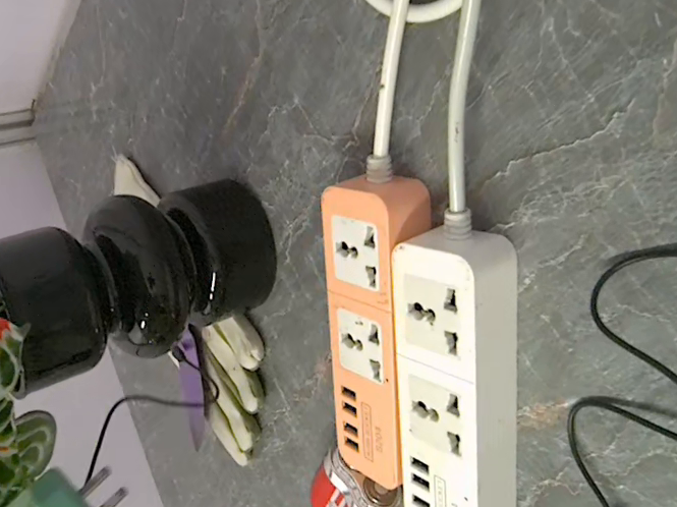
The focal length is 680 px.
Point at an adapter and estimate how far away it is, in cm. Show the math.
Pixel: (452, 273)
Edges: (398, 401), (515, 401)
Apparent size = 515 − 398 = 117 px
True size ≈ 5.5 cm
Distance from the camera = focal length × true size / apparent size = 680 × 5.5 / 117 = 32.0 cm
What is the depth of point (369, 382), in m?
0.373
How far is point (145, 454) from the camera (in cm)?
79.6
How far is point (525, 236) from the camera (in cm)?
30.4
